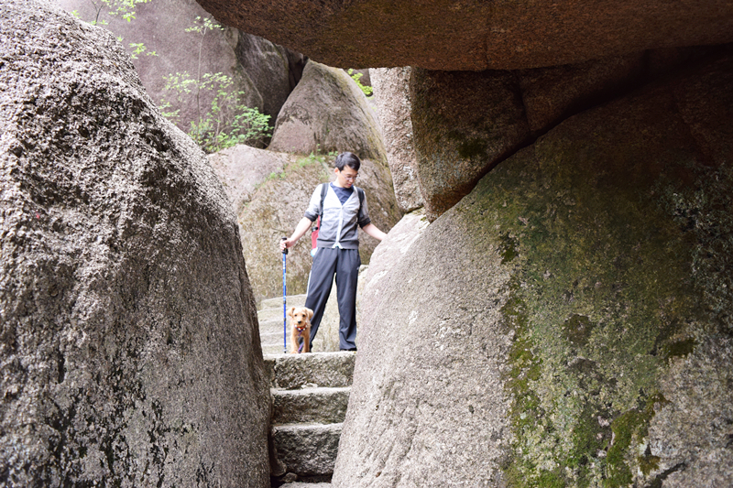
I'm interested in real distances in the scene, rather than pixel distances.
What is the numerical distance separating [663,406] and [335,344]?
526cm

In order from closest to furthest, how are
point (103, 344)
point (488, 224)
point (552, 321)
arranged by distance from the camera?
point (103, 344)
point (552, 321)
point (488, 224)

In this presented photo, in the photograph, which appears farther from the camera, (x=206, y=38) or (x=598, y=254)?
(x=206, y=38)

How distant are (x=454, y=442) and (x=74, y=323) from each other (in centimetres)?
153

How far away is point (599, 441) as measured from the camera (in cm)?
191

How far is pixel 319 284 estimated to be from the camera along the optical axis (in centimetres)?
491

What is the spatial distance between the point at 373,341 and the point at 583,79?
6.04 feet

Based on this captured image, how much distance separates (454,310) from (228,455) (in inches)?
50.9

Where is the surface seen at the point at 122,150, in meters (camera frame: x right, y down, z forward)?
(-1.02, -0.39, 2.11)

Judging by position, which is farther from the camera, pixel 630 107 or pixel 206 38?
pixel 206 38

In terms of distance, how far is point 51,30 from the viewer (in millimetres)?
2064

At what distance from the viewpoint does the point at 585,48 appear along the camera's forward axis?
2.20 meters

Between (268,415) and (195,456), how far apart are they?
44.7 inches

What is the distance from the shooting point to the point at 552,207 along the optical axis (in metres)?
2.45

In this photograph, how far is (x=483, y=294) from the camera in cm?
242

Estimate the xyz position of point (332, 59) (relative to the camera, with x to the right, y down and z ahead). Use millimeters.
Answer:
(-156, -841, 2311)

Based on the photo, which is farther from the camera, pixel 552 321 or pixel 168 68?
pixel 168 68

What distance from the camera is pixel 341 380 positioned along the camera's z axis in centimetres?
416

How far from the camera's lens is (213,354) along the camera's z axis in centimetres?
247

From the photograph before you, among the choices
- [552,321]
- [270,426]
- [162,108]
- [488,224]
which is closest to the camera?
[552,321]

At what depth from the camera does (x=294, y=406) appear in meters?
3.67

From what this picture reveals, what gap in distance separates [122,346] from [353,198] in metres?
3.38

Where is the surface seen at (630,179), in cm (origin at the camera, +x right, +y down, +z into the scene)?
(119, -29, 228)
